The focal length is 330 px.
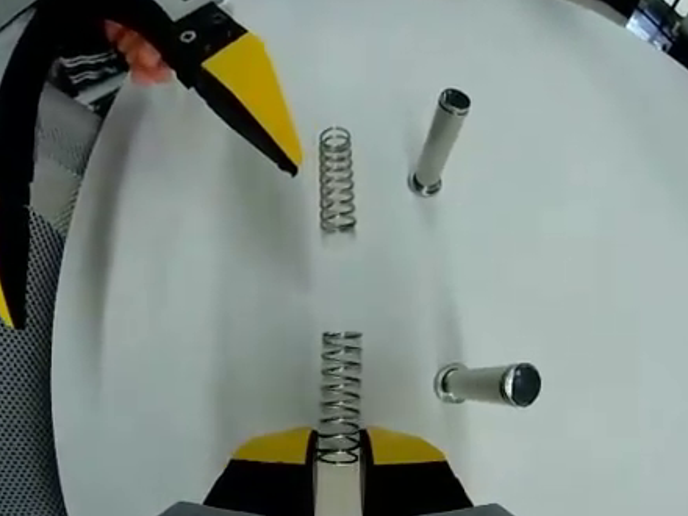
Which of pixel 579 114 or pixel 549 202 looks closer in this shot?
pixel 549 202

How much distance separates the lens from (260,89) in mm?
91

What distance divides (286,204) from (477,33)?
0.771 feet

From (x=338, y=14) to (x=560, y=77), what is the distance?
0.195 metres

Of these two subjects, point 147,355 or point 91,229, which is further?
point 91,229

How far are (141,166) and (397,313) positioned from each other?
0.166 m

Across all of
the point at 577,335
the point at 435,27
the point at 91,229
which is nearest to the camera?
the point at 577,335

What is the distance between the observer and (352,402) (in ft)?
0.392

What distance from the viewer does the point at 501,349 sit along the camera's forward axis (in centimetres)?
12.9

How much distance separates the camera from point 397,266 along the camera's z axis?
0.142 metres

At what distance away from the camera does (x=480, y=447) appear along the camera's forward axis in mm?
113

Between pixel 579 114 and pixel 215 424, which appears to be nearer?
pixel 215 424

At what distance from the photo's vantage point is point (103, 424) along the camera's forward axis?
113 millimetres

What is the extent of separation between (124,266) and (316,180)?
10.8 cm

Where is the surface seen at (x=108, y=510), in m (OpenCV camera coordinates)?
(-0.116, 0.122, 0.095)

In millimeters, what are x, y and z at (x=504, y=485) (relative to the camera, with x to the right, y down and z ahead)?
(72, 96, 106)

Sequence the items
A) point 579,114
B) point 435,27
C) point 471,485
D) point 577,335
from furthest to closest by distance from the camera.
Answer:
point 435,27 > point 579,114 > point 577,335 > point 471,485

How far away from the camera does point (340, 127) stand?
172mm

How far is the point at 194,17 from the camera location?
0.082m

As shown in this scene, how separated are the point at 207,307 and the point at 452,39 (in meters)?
0.260

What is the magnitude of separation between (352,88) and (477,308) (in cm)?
14.5

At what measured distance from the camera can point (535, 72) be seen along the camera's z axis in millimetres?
207

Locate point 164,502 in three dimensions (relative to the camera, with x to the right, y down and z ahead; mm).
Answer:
(-79, 107, 101)
